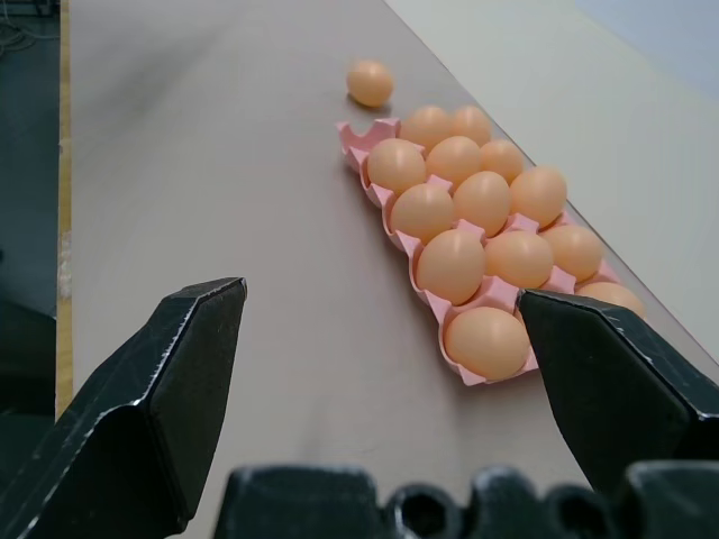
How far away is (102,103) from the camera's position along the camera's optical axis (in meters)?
0.367

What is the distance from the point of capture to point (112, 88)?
1.259 ft

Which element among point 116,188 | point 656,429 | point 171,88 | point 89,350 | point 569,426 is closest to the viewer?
point 656,429

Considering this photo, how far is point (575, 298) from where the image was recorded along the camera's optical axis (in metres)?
0.087

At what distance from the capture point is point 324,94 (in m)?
0.431

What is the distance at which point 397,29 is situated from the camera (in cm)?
56.7

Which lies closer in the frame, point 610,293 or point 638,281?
point 610,293

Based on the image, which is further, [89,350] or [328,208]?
[328,208]

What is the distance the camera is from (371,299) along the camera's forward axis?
278 millimetres

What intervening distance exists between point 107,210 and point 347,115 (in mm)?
225

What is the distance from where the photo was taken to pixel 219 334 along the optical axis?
84 mm

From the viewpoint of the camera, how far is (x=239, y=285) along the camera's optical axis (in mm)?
101

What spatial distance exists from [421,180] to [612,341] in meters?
0.255

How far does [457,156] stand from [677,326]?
19.3cm

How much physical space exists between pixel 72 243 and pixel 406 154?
0.222m

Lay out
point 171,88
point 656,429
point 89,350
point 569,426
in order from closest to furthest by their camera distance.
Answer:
point 656,429 < point 569,426 < point 89,350 < point 171,88

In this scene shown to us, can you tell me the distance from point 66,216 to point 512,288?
0.282 metres

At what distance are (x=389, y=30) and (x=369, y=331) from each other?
456 mm

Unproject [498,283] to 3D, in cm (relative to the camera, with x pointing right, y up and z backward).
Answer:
(8.5, -0.9, -26.2)

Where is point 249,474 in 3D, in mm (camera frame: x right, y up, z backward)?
(-12, -23, -49)

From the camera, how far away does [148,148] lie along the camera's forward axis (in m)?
0.339

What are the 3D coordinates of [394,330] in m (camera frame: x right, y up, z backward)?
(0.024, -0.037, -0.265)

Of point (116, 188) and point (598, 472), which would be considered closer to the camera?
point (598, 472)
